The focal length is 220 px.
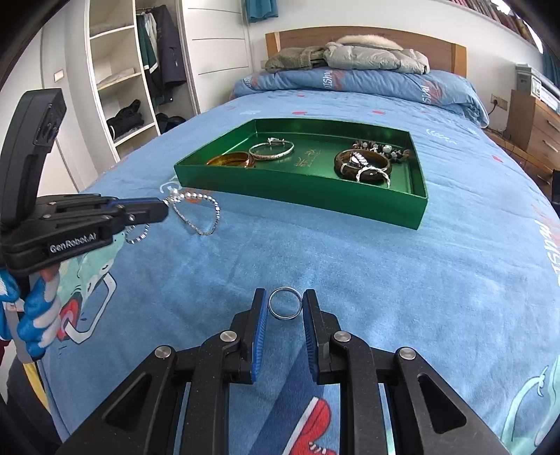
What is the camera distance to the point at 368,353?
0.07 m

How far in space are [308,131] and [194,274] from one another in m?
0.32

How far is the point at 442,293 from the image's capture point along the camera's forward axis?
124mm

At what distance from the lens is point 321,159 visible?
280 mm

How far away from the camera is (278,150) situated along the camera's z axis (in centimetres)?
31.8

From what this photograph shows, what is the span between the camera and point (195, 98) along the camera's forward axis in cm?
118.4

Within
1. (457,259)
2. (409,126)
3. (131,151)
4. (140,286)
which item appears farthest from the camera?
(131,151)

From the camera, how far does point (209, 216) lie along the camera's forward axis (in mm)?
216

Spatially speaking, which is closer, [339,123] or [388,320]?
[388,320]

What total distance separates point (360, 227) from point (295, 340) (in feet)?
0.36

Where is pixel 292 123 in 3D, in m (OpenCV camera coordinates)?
(0.013, -0.216, 0.364)

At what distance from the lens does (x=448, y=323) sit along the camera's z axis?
0.350ft

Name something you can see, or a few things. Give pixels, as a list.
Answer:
- ring (284, 303)

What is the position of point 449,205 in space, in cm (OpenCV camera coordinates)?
(18.9, -3.9, 19.3)

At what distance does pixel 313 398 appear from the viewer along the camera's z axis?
0.09 m

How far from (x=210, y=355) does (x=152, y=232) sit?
202 mm

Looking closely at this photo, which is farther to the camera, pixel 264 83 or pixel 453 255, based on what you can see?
pixel 264 83

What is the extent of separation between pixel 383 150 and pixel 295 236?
0.22m
